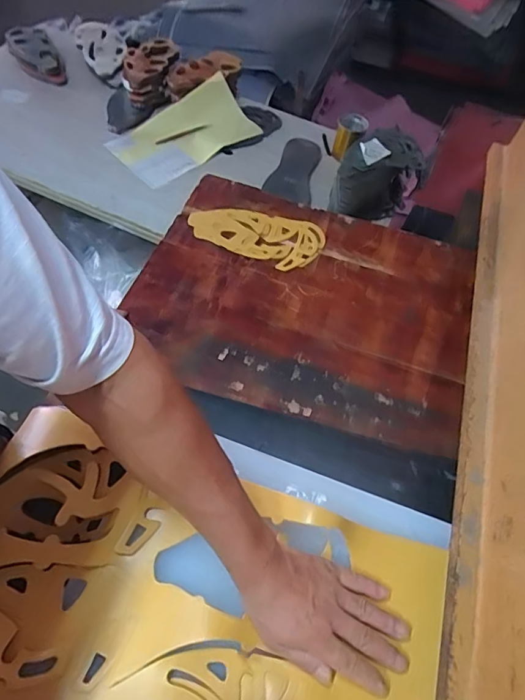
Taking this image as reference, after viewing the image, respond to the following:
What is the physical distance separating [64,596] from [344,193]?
2.695 ft

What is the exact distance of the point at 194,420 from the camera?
1.336 ft

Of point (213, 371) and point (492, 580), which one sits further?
point (213, 371)

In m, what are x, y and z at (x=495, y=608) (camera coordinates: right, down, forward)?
(0.209, 0.232, 0.413)

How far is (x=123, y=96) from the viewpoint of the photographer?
1.188 metres

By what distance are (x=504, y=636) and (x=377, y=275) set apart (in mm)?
548

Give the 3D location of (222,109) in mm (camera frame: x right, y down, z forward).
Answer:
(-104, -624, 1197)

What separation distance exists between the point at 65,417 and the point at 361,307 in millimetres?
587

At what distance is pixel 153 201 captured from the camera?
3.492 feet

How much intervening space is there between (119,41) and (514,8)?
64.57 inches

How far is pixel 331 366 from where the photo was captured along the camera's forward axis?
2.266 feet

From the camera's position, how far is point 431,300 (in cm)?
76.8

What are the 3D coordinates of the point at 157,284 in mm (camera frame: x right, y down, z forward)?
(-170, -106, 745)

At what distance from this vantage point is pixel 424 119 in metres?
2.186

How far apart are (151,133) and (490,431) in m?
1.056

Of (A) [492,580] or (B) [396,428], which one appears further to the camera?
(B) [396,428]

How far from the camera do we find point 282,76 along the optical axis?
1.702m

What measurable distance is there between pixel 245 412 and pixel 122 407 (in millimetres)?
279

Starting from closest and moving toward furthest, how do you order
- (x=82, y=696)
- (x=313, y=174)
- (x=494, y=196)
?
1. (x=82, y=696)
2. (x=494, y=196)
3. (x=313, y=174)

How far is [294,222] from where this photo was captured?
2.747ft

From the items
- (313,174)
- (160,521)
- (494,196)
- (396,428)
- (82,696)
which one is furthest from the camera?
(313,174)

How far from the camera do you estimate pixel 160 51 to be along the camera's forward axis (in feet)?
4.001

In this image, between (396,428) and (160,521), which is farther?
(396,428)
